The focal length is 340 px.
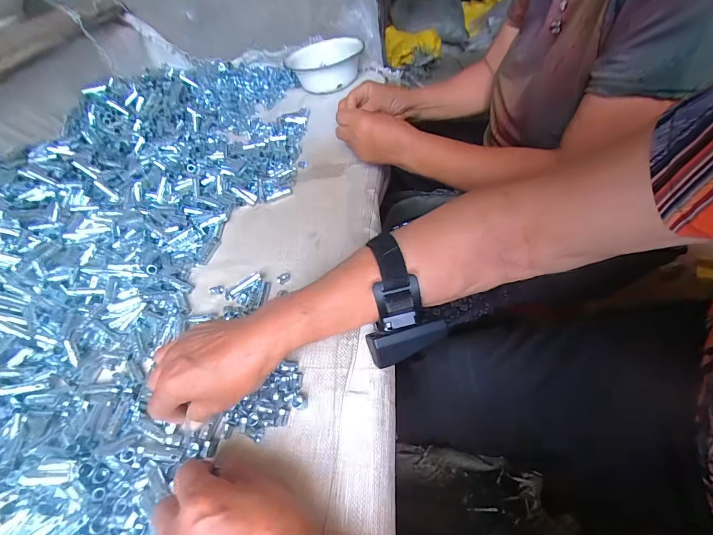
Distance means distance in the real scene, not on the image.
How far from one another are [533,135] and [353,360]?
1.352 ft

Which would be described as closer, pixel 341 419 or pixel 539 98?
pixel 341 419

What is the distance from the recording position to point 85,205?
0.53m

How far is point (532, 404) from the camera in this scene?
388mm

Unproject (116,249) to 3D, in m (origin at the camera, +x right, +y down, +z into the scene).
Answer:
(-0.333, -0.025, 0.476)

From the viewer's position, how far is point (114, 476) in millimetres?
295

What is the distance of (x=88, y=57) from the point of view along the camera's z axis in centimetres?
66.5

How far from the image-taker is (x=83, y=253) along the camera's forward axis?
0.46 metres

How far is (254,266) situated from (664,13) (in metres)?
0.49

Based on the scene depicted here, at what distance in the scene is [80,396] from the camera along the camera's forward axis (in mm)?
367

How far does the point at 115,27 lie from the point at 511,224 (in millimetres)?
929

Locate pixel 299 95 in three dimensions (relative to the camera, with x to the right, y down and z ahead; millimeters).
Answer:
(-127, -381, 759)

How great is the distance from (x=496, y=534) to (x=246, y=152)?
0.69 meters

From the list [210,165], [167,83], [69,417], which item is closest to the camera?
[69,417]

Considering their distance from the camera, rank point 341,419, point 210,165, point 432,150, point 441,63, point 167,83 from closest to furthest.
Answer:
point 341,419, point 432,150, point 210,165, point 167,83, point 441,63

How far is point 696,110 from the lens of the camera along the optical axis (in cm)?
17.4

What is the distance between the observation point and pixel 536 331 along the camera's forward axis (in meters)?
0.40

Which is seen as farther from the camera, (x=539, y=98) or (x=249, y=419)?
(x=539, y=98)

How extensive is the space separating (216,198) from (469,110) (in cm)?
48.2

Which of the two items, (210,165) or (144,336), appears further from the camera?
(210,165)

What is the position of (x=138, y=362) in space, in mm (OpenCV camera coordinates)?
(-243, 106, 383)

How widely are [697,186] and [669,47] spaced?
0.759 feet

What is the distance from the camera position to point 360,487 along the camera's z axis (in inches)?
10.44
